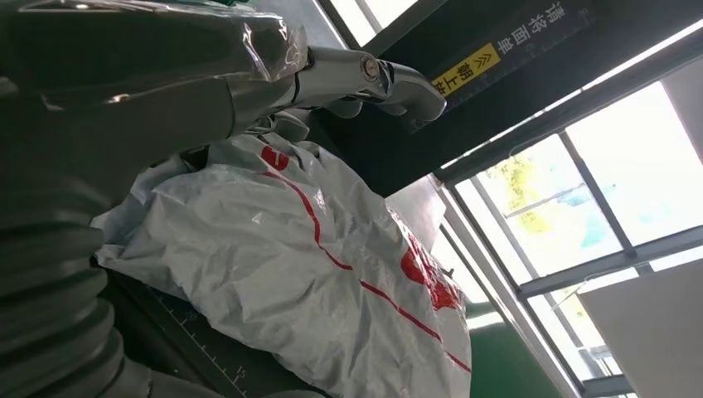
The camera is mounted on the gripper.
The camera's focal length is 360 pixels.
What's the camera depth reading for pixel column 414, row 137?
approx. 0.438 m
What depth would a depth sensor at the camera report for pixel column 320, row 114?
approx. 0.474 m
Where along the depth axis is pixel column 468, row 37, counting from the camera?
approx. 0.378 m
